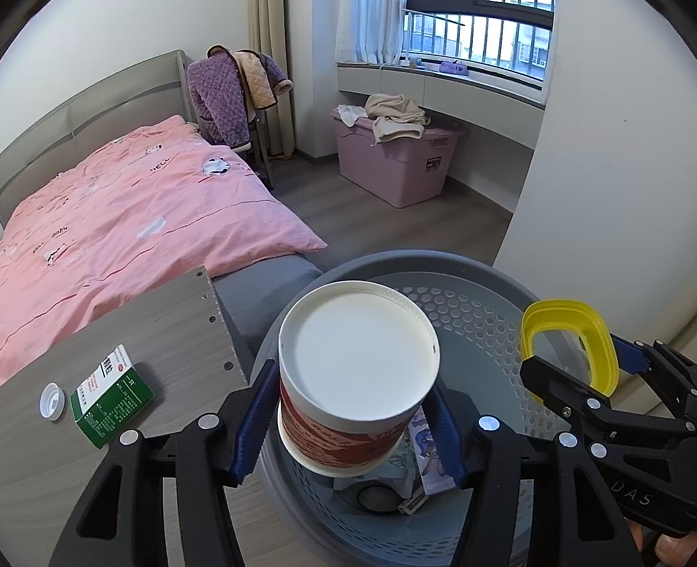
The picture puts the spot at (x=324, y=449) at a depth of 89 millimeters.
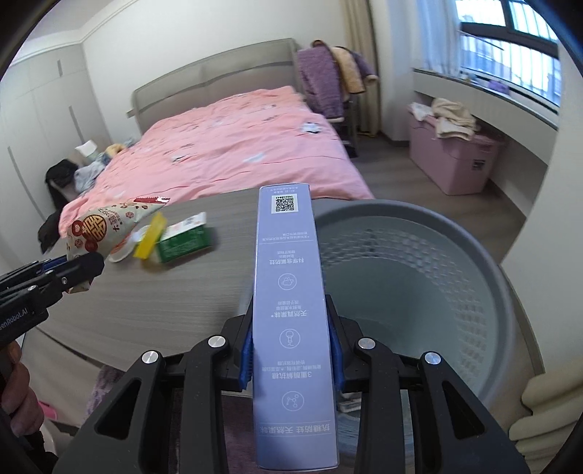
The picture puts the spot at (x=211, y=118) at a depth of 1462 millimeters.
